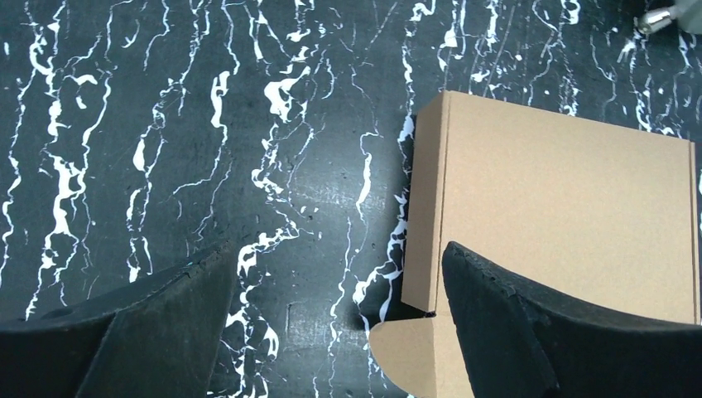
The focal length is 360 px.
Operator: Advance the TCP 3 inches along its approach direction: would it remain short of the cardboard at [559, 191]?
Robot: yes
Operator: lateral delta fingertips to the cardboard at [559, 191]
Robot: The horizontal offset in the image from the tool tip to the cardboard at [559, 191] is 187 millimetres right.
